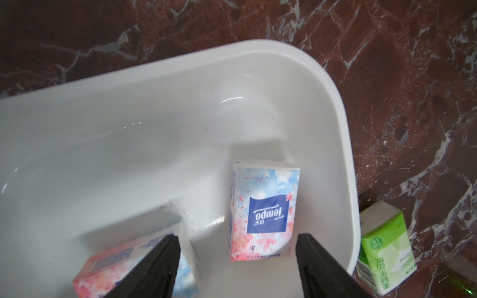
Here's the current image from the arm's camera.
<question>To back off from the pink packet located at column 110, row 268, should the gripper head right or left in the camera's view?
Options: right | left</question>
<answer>right</answer>
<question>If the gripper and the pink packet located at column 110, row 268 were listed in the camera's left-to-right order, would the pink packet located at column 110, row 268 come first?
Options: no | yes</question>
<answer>yes</answer>
